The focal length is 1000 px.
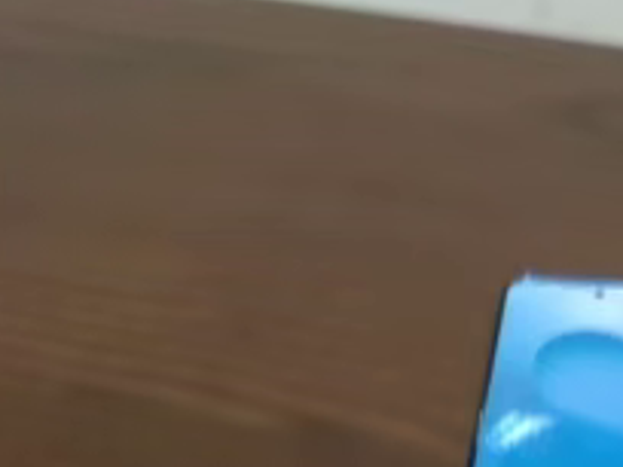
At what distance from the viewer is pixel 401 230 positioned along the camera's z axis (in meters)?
0.43

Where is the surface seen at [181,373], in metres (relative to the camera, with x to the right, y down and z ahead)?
(-0.042, 0.048, 0.363)

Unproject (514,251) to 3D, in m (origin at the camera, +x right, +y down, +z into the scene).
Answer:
(0.086, 0.008, 0.415)

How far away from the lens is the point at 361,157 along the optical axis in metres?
0.48

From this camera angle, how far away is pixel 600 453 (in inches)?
12.06

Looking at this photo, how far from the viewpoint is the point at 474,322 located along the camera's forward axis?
37.7 cm

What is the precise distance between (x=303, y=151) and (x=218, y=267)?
9.7cm

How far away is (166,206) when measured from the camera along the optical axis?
1.489ft

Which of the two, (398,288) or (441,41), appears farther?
(441,41)

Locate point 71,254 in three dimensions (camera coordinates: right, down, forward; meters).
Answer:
(-0.090, 0.008, 0.426)

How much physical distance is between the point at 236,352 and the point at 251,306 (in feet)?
0.09

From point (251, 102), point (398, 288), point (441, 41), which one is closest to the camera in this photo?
point (398, 288)

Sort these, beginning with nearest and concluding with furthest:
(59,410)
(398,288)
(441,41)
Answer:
(59,410), (398,288), (441,41)

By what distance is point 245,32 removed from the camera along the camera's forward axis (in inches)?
23.86

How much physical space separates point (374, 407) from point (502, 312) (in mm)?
63

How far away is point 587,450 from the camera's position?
30.8 cm

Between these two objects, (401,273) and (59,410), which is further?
(401,273)

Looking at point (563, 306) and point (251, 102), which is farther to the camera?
point (251, 102)

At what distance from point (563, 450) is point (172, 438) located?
0.12m

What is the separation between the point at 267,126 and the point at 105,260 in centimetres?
12.4

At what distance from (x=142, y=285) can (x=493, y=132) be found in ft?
0.63

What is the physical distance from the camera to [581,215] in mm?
435

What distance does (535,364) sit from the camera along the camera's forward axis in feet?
1.12
